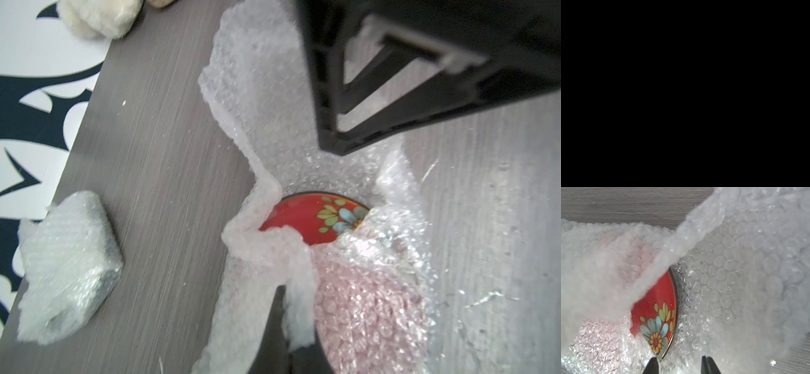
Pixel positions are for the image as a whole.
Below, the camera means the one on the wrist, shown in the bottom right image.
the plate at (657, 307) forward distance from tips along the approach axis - 5.8 centimetres.
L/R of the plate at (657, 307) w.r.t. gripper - Left.
